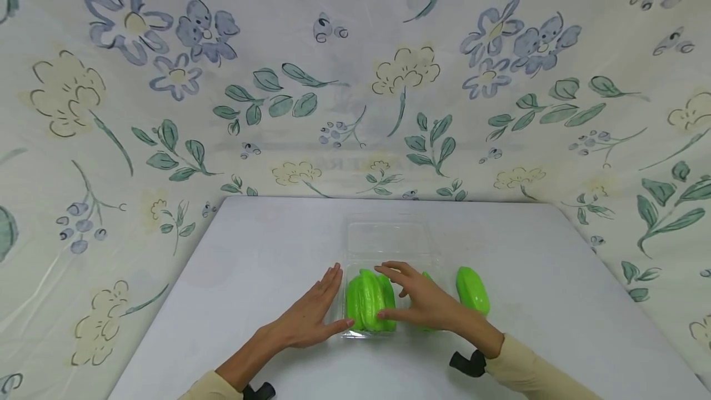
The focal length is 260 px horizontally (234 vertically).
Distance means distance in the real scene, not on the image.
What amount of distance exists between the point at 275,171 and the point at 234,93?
0.23 m

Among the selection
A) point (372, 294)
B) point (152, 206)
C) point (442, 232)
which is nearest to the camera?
point (372, 294)

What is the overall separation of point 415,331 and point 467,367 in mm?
115

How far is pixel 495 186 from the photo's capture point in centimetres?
75.3

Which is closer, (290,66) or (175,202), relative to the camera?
(290,66)

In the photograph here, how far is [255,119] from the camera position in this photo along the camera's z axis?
1.934 ft

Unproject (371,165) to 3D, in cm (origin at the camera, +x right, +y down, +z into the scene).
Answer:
(2.3, -10.2, 69.3)

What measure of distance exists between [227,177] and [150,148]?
217mm

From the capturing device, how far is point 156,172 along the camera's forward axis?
1.716ft

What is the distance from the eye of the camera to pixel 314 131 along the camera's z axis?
618mm

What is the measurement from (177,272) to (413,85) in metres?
0.68

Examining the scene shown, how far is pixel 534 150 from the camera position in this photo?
0.66 meters

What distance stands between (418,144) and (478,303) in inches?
15.94

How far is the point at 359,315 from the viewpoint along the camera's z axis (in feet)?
1.56

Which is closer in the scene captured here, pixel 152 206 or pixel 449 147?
pixel 152 206

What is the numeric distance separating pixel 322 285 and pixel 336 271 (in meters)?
0.04

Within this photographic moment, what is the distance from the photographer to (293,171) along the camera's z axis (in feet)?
2.32

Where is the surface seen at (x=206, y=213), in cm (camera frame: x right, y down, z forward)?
(-41.4, 3.7, 70.1)

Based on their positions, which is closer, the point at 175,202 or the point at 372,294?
the point at 372,294

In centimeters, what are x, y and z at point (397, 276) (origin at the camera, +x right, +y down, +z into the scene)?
(5.9, 14.3, 44.8)

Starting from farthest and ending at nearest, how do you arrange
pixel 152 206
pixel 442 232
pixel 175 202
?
pixel 442 232
pixel 175 202
pixel 152 206

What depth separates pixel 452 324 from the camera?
0.38 m

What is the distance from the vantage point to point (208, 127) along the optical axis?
59.0 centimetres
